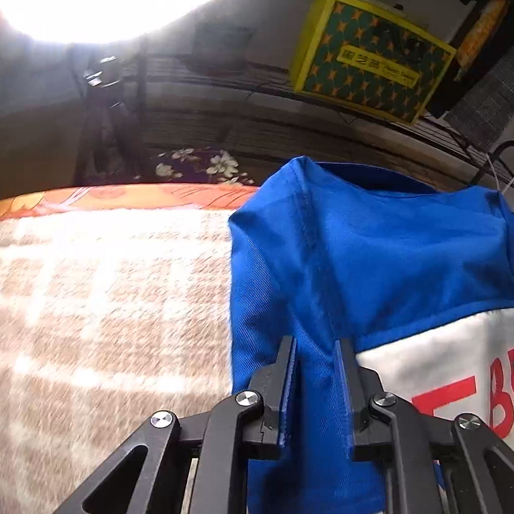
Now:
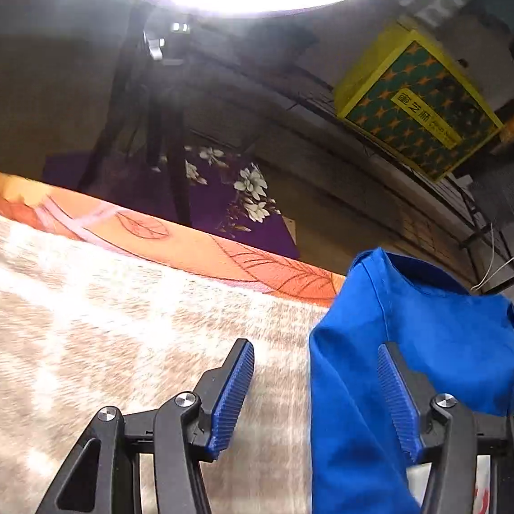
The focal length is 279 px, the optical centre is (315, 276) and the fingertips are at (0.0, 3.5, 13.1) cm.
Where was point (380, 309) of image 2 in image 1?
[290, 191]
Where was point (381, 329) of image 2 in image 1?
[287, 203]
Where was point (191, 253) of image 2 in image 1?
[140, 197]
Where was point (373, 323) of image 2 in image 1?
[284, 201]
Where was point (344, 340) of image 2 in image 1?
[258, 219]
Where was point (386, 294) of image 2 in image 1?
[299, 181]
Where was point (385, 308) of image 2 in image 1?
[296, 189]
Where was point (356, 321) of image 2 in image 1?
[267, 202]
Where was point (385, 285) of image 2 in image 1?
[298, 175]
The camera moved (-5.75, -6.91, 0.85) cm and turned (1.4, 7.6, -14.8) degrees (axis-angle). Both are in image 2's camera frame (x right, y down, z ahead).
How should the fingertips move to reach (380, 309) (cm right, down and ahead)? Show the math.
Match in image 1: (290, 191)
Lens distortion: small
Without the rotation = (290, 191) rotated by (-1.4, -7.6, 14.8) degrees = (275, 189)
Parallax in y = 189 - 309 = -120 px
Pixels from centre = 189 - 276 = -87 px
Depth = (focal length × move down - pixels from centre × move ahead) / parallax = (279 × (-6.91) - (-87) × 0.85) / (-120) = (-1927.89 - (-73.95)) / (-120) = -1853.94 / (-120) = 15.4 cm
Right of the camera = (x - centre x) × depth / focal length = (380 - 315) × 15.4 / 279 = 3.6 cm
Down from the camera = (y - centre y) × depth / focal length = (309 - 276) × 15.4 / 279 = 1.8 cm
Offset = (right, down, depth) - fingertips = (3.6, 1.8, 15.4) - (0.0, 3.5, 13.1) = (3.6, -1.7, 2.3) cm
Between the fingers? no
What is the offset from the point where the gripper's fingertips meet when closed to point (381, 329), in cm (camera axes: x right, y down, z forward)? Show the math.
Match in image 1: (287, 203)
Lens distortion: small
Without the rotation = (287, 203) rotated by (-1.4, -7.6, 14.8) degrees = (269, 199)
Parallax in y = 199 - 329 = -130 px
Pixels from centre = 199 - 276 = -77 px
Depth = (focal length × move down - pixels from centre × move ahead) / parallax = (279 × (-6.91) - (-77) × 0.85) / (-130) = (-1927.89 - (-65.45)) / (-130) = -1862.44 / (-130) = 14.3 cm
Right of the camera = (x - centre x) × depth / focal length = (381 - 315) × 14.3 / 279 = 3.4 cm
Down from the camera = (y - centre y) × depth / focal length = (329 - 276) × 14.3 / 279 = 2.7 cm
Offset = (right, down, depth) - fingertips = (3.4, 2.7, 14.3) - (0.0, 3.5, 13.1) = (3.4, -0.8, 1.2) cm
Between the fingers? maybe
